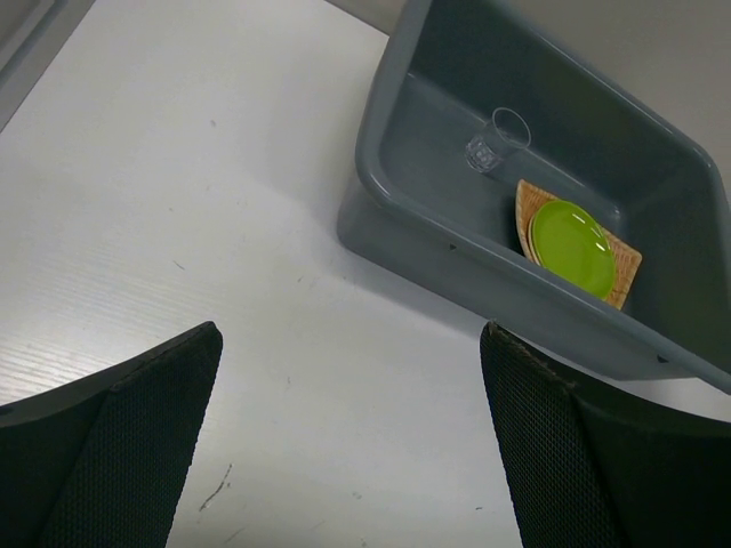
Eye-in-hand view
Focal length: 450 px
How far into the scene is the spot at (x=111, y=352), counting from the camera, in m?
0.358 meters
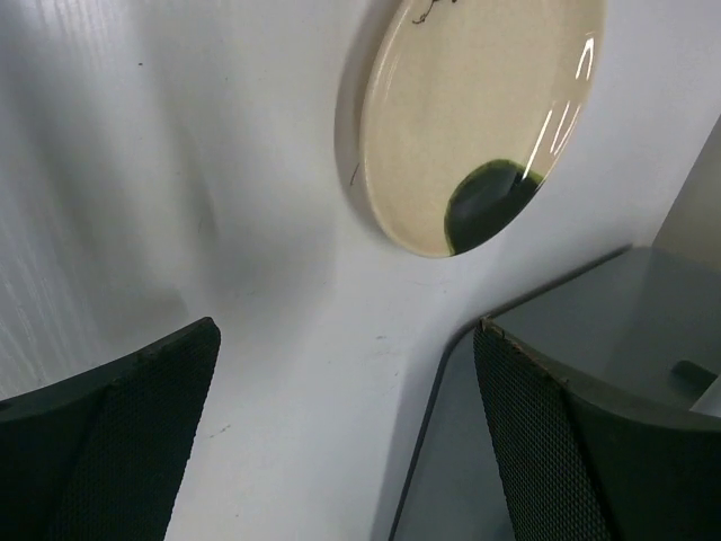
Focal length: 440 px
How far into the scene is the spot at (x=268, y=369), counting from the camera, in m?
0.220 meters
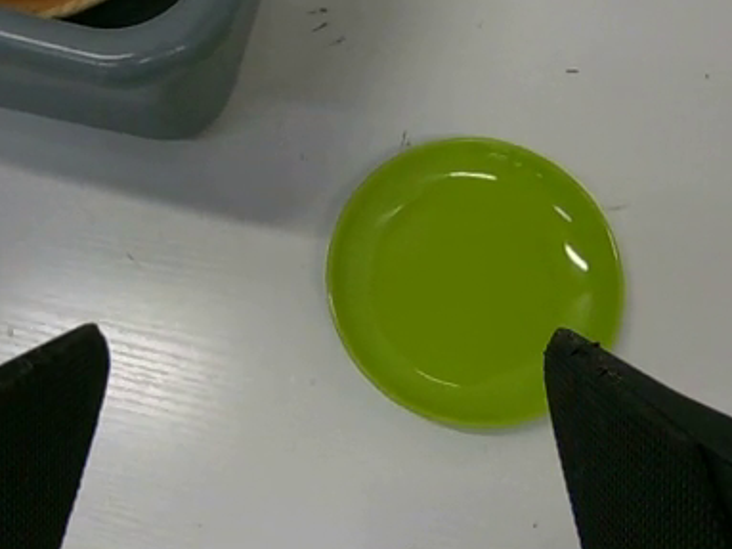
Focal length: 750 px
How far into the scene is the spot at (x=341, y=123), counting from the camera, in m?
0.414 meters
